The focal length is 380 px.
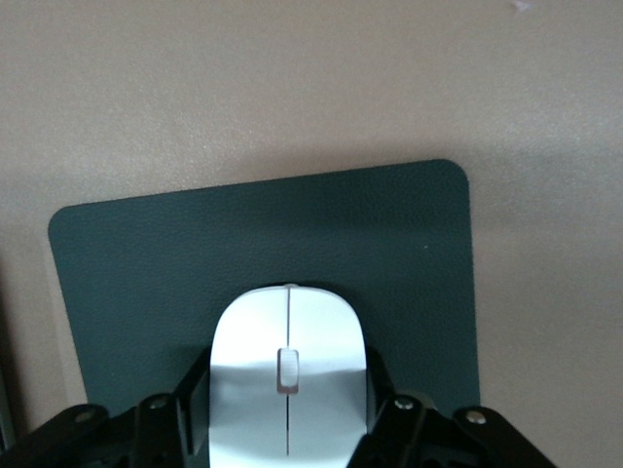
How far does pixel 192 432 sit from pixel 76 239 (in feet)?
0.28

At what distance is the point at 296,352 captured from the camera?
0.14 metres

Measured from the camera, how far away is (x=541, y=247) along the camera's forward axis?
14.9 cm

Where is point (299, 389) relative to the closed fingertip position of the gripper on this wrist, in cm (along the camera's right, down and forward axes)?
(0.5, -0.7, -2.6)

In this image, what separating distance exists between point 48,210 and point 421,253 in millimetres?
146

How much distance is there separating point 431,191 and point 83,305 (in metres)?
0.14

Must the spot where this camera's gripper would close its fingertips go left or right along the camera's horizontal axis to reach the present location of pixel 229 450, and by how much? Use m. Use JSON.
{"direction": "left", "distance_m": 0.021}

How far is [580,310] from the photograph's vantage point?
153 mm

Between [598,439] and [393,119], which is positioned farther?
[598,439]

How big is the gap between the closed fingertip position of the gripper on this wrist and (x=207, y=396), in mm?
39

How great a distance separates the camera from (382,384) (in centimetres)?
12.9

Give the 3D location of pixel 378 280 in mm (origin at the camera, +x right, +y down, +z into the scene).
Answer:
(25, 17, 150)

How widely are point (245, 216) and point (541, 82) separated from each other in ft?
0.40

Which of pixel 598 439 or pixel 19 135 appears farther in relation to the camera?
pixel 598 439

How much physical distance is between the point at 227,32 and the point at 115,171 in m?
0.07

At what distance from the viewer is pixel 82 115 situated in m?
0.14

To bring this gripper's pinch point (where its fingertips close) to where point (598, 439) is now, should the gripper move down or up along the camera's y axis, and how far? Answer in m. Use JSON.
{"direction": "down", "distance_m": 0.024}

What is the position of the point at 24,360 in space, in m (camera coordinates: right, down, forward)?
(-0.118, 0.050, 0.153)

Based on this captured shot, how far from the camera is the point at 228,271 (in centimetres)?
14.8

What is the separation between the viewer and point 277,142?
5.58 inches

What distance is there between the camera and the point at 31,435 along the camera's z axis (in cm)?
9.8

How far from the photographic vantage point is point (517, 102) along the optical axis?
0.14 m

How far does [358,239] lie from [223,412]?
8.1 centimetres

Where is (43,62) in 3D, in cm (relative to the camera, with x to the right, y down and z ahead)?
(-9.9, -6.4, 13.6)
